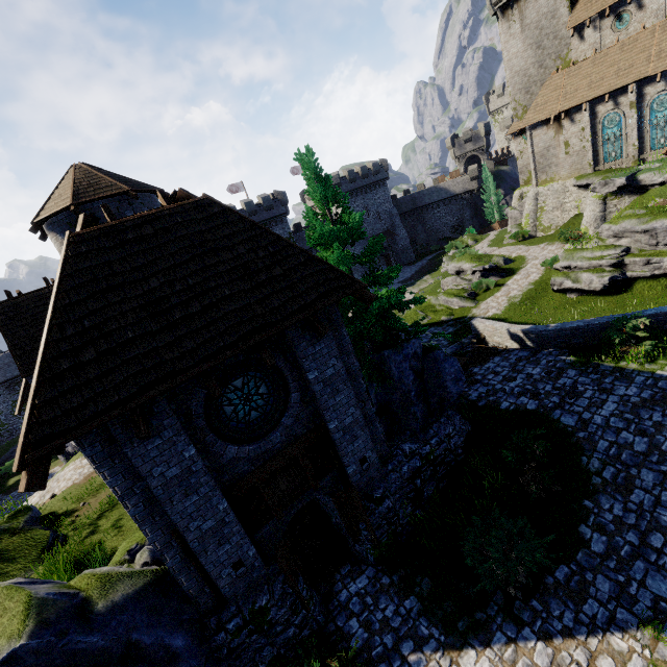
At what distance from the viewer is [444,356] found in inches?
421

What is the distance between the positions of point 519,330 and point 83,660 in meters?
16.2

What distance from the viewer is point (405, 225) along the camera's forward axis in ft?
201

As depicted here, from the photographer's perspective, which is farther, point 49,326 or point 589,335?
point 589,335

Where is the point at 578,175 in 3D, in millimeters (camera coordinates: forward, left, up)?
(30266, -22274, 14329)

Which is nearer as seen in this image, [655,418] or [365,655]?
[365,655]

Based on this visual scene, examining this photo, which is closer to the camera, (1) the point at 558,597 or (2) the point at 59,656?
(2) the point at 59,656

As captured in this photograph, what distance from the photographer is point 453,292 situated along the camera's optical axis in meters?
26.8

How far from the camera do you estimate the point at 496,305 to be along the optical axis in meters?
23.3

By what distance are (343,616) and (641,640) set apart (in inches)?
249

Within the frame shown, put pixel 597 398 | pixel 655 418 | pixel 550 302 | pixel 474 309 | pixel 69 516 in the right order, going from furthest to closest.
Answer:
pixel 474 309, pixel 550 302, pixel 69 516, pixel 597 398, pixel 655 418

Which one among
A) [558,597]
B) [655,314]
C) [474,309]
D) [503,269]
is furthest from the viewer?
[503,269]

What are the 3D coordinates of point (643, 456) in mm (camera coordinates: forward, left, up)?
(8742, -8128, -3237)

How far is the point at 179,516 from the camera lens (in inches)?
264

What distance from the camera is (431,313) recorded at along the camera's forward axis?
26078 mm

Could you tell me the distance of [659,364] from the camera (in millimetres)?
10664

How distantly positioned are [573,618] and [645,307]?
16545mm

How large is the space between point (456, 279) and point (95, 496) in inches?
1095

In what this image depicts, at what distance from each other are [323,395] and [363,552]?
5044 mm

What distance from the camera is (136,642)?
650 cm

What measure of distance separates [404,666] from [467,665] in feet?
4.38

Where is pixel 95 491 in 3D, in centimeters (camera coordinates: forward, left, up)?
(1524, 1088, -722)

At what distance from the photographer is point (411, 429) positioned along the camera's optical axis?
1053 centimetres
